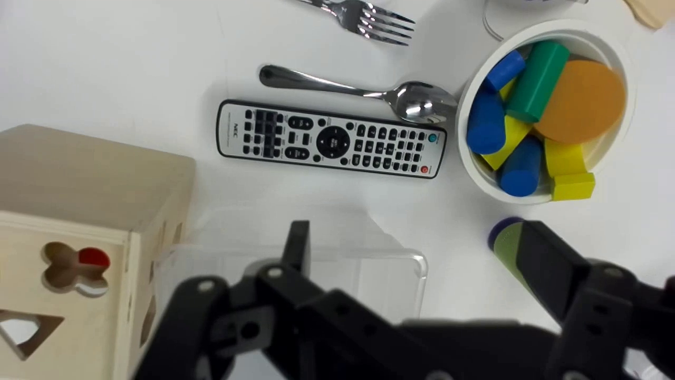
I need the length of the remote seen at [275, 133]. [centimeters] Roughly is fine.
Approx. 21 centimeters
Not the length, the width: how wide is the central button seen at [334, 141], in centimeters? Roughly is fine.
Approx. 3 centimeters
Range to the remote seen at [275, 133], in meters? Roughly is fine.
Approx. 0.34 meters
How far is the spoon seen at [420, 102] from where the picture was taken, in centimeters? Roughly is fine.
Approx. 35 centimeters
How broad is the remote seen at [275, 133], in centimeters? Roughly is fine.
Approx. 5 centimeters
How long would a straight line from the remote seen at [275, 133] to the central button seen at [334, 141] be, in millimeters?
Approx. 52 millimeters
